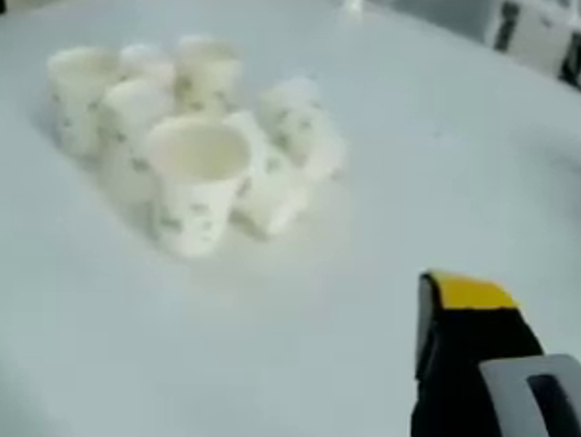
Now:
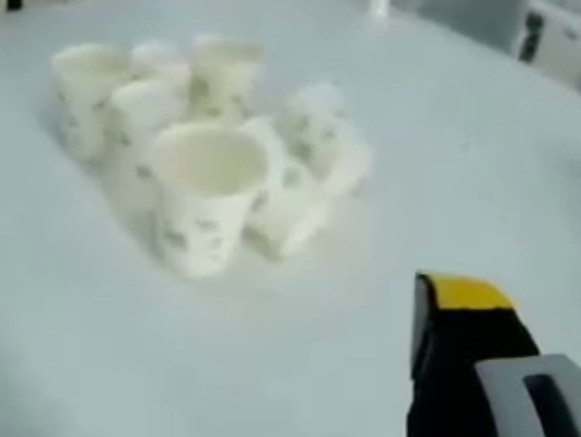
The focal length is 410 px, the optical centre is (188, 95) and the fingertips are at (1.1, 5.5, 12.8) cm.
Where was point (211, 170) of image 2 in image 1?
[202, 159]
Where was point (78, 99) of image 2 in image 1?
[72, 100]
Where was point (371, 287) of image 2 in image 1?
[353, 264]
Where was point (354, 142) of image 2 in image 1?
[329, 132]
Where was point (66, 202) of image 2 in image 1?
[62, 198]
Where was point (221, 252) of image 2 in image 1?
[211, 234]
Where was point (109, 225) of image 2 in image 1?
[105, 216]
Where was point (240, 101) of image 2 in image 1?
[223, 96]
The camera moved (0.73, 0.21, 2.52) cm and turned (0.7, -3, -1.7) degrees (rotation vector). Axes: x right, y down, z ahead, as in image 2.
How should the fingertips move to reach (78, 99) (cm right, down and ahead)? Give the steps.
Match in image 1: (72, 100)
Lens distortion: small
Corrected for the turn = (72, 100) rotated by (-0.7, 3, 1.7) degrees = (95, 102)
Disparity in x = 95 - 78 = 17 px
Pixels from centre = 95 - 188 = -93 px
Depth = (focal length * move right - pixels from centre * move ahead) / disparity = (410 * 0.73 - (-93) * 2.52) / 17 = (299.3 - (-234.36)) / 17 = 533.66 / 17 = 31.4 cm
Right of the camera ~ -8.7 cm
Down from the camera ~ 0.3 cm
From the fingertips = (right, down, depth) - fingertips = (-8.7, 0.3, 31.4) - (1.1, 5.5, 12.8) = (-9.8, -5.2, 18.6) cm
Between the fingers? no
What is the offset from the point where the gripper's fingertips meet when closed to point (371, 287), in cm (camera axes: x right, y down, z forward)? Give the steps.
Match in image 1: (353, 264)
Lens distortion: too large to triangulate
Estimated depth ~ 24.5 cm
Right of the camera ~ 12.8 cm
Down from the camera ~ 13.4 cm
From the fingertips = (right, down, depth) - fingertips = (12.8, 13.4, 24.5) - (1.1, 5.5, 12.8) = (11.7, 7.9, 11.7) cm
Between the fingers? no
